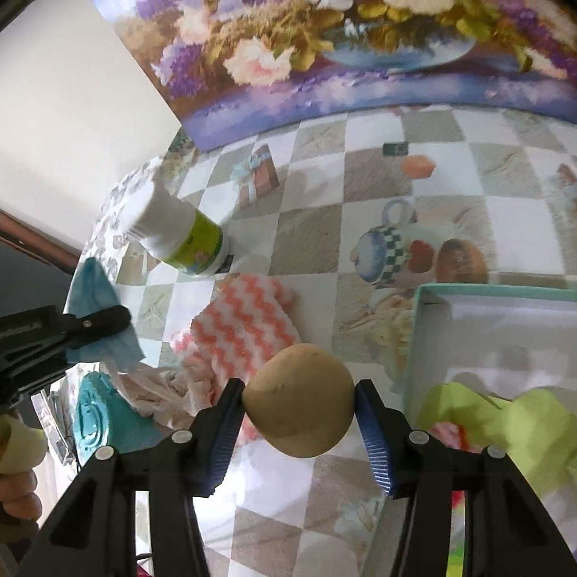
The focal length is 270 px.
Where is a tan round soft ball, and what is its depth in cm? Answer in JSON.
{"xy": [301, 401], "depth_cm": 10.6}
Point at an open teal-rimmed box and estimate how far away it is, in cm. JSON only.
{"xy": [527, 294], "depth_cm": 12.3}
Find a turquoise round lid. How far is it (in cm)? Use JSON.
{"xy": [99, 420], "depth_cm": 15.5}
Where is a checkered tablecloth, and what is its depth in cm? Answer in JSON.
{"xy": [318, 231], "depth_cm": 22.6}
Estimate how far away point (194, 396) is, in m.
0.191
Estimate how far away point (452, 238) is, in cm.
17.4
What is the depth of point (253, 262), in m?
0.247
